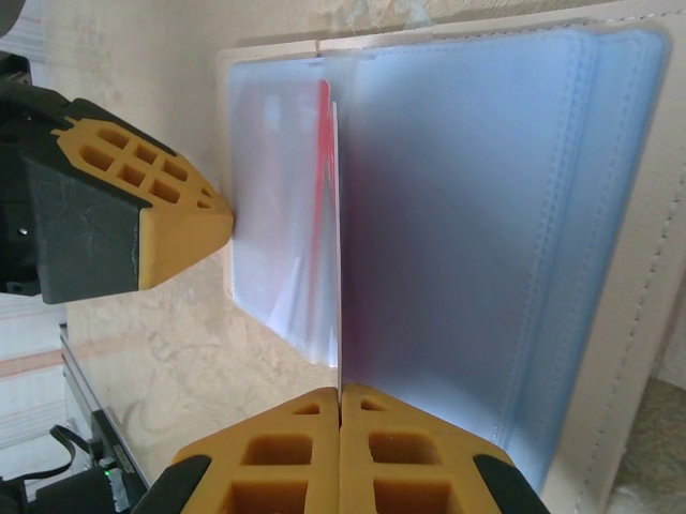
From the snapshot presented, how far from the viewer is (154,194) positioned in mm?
153

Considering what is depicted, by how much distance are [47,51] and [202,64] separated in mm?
397

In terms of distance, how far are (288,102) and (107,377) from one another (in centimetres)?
38.5

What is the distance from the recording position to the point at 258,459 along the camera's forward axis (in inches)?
2.85

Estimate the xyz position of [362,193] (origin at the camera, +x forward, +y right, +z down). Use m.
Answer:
(0.125, 0.007, -0.018)

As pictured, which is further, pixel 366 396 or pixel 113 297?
pixel 113 297

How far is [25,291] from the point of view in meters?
0.152

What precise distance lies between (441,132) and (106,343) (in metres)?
0.404

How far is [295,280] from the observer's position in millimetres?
149

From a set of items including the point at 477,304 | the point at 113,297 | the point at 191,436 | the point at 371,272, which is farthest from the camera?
the point at 113,297

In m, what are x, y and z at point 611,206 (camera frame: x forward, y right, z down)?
(0.080, 0.052, -0.009)

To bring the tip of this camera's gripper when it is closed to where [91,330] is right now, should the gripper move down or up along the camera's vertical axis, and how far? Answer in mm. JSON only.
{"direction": "down", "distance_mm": 47}

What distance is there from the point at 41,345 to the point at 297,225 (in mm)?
630

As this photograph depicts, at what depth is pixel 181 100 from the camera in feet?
0.713

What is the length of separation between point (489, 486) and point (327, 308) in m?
0.086

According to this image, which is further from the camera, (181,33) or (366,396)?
(181,33)

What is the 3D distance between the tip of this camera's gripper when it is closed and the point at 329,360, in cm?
5.0

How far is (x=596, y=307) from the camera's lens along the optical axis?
0.083 m

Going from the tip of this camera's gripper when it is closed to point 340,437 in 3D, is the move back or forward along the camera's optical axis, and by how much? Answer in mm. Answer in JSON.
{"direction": "back", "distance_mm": 24}

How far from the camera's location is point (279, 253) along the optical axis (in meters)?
0.155

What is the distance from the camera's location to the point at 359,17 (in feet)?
0.399

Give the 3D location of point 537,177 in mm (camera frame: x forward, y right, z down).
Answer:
(88, 41, -16)

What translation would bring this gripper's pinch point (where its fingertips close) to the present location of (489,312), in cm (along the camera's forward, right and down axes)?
(0.7, 3.5, -2.0)

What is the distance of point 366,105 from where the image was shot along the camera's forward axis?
120mm

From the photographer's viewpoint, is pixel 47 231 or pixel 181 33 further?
pixel 181 33

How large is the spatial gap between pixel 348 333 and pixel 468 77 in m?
0.080

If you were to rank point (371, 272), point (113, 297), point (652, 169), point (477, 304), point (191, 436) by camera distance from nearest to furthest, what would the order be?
point (652, 169) → point (477, 304) → point (371, 272) → point (191, 436) → point (113, 297)
